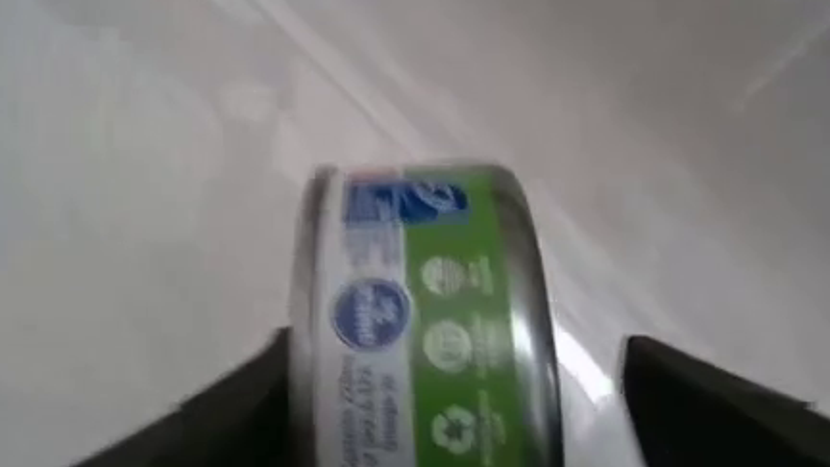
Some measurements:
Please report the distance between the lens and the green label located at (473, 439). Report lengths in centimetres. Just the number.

6.8

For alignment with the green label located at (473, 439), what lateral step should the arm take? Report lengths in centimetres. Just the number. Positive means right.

-0.4

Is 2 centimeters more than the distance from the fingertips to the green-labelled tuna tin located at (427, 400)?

no

